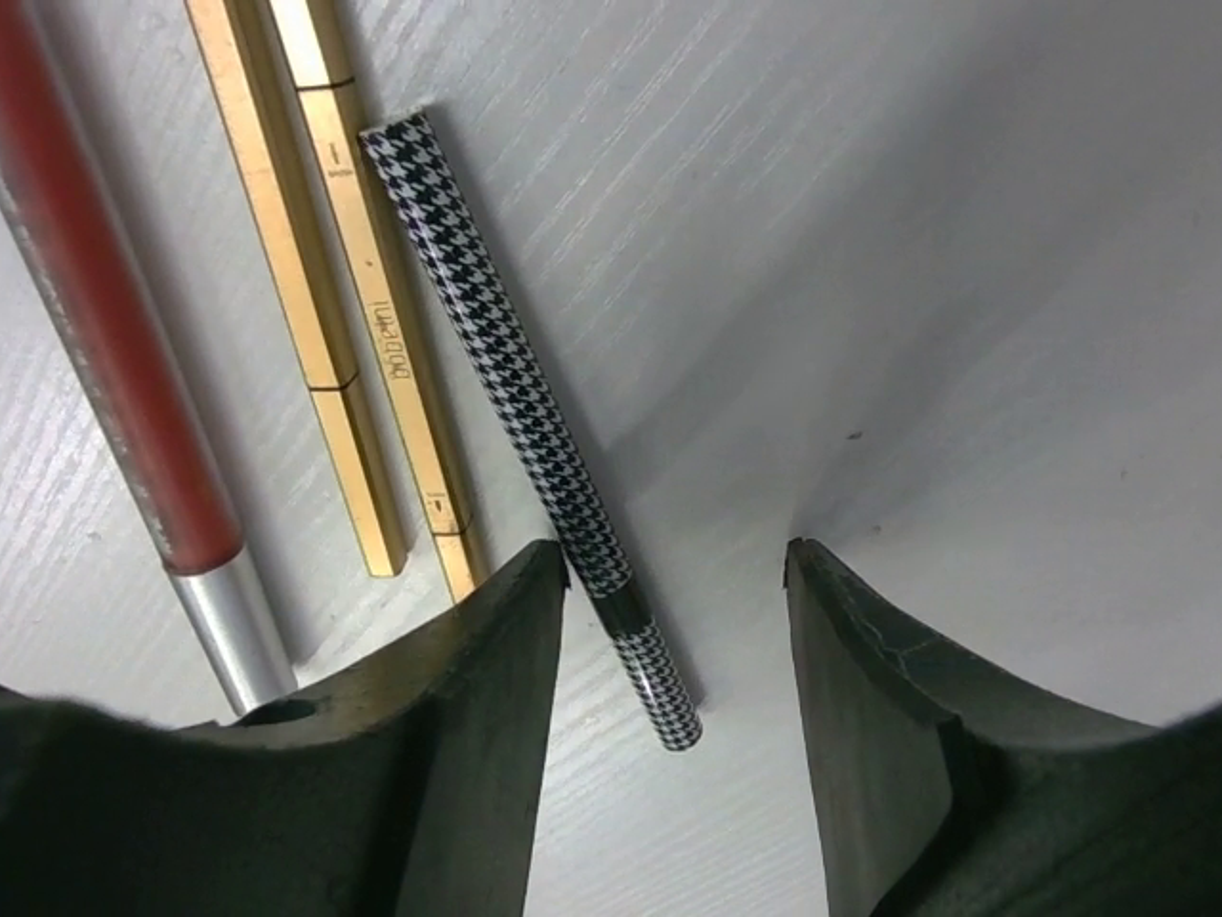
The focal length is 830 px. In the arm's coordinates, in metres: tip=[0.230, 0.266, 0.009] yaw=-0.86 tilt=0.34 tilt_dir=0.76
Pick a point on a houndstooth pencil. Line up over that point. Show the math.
Houndstooth pencil: pixel (401, 144)
Where the gripper would land: (673, 541)
Offset right in the image ≈ -0.037 m
Offset up in the image ≈ 0.071 m
Image right, in the arm's axes = (cos(yaw), sin(yaw)) = (cos(-0.86), sin(-0.86)) = (0.652, -0.758)
Image up, in the arm's axes = (-sin(yaw), cos(yaw)) = (0.758, 0.652)
Move = offset right × image right + offset up × image up = -0.037 × (0.652, -0.758) + 0.071 × (0.758, 0.652) = (0.030, 0.074) m
Target = tip + move = (0.230, 0.266) + (0.030, 0.074) = (0.260, 0.340) m
Length of the move = √(0.030² + 0.074²) = 0.080 m
Already lined up (within 0.02 m)? 0.080 ≥ 0.02, so no
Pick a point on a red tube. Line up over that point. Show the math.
Red tube: pixel (63, 201)
Where the gripper would land: (673, 541)
Offset right in the image ≈ -0.083 m
Offset up in the image ≈ 0.064 m
Image right, in the arm's axes = (cos(yaw), sin(yaw)) = (cos(-0.86), sin(-0.86)) = (0.652, -0.758)
Image up, in the arm's axes = (-sin(yaw), cos(yaw)) = (0.758, 0.652)
Move = offset right × image right + offset up × image up = -0.083 × (0.652, -0.758) + 0.064 × (0.758, 0.652) = (-0.006, 0.105) m
Target = tip + move = (0.230, 0.266) + (-0.006, 0.105) = (0.224, 0.371) m
Length of the move = √((-0.006)² + 0.105²) = 0.105 m
Already lined up (within 0.02 m)? 0.105 ≥ 0.02, so no
